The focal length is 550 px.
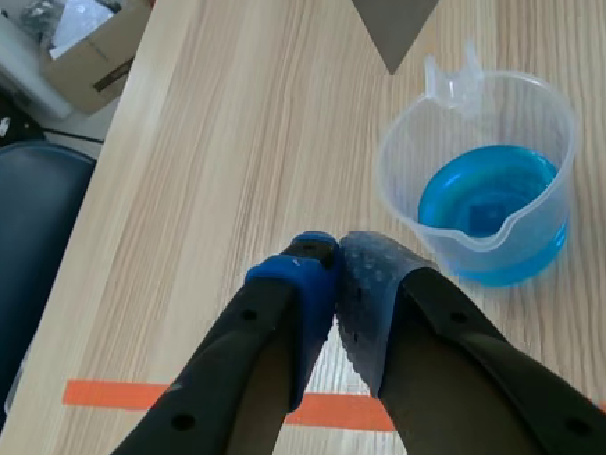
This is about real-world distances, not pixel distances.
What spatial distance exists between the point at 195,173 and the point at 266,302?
0.413 meters

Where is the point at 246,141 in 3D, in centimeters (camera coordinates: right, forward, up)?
(-5.0, 48.5, 7.5)

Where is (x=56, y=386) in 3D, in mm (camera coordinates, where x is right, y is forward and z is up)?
(-206, 440, -132)

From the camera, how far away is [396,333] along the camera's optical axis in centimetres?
10.8

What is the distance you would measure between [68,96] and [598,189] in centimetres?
212.7

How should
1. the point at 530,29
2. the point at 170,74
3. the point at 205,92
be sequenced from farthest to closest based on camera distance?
the point at 170,74 > the point at 205,92 > the point at 530,29

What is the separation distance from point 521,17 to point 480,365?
0.395 m

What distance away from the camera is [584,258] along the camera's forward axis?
0.302 m

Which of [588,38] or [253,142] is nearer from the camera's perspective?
[588,38]

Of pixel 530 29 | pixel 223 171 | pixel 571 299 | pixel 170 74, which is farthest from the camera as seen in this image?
pixel 170 74

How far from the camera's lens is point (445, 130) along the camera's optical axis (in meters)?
0.311

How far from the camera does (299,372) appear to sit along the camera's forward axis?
11.2 cm

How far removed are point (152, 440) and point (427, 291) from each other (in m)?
0.058

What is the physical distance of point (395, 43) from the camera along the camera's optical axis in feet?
0.712

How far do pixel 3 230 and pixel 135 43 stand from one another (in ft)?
5.464

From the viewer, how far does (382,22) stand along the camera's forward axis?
0.676ft

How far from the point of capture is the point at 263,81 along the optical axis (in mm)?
516

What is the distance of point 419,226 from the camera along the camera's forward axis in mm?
254

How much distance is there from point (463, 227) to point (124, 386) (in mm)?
273

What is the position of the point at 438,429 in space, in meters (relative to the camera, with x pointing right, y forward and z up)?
(0.023, 0.093, -0.035)

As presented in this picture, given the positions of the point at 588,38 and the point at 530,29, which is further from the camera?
the point at 530,29

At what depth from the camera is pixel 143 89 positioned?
610 mm
